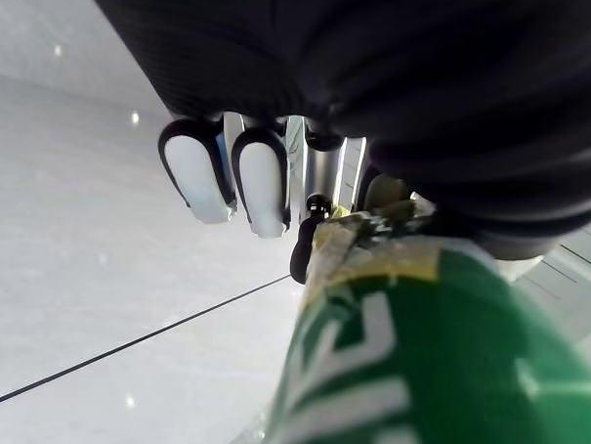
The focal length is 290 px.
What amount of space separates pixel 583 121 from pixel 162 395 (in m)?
0.510

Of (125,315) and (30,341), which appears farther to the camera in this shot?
(125,315)

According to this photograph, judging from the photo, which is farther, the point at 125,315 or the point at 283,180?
the point at 125,315

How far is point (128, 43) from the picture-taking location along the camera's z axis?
70mm

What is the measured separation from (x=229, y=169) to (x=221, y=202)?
0.015 meters

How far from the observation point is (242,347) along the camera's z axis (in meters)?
0.566

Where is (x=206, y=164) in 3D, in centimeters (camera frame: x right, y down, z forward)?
(-3.0, -1.9, 10.1)

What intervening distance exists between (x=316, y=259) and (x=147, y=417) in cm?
42.7

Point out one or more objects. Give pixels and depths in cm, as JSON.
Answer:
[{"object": "green tube", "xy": [423, 354], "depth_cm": 5.5}]

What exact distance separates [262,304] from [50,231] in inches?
17.46

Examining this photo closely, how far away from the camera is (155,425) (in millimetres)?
380

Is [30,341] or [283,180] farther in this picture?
[30,341]

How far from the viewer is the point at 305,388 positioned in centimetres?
5.9

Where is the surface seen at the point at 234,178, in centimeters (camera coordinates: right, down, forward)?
(-2.2, -1.6, 11.1)

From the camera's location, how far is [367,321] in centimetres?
6.4

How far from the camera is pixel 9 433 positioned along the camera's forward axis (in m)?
0.290

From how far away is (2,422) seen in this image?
29.7 centimetres

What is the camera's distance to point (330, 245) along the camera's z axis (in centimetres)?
9.4
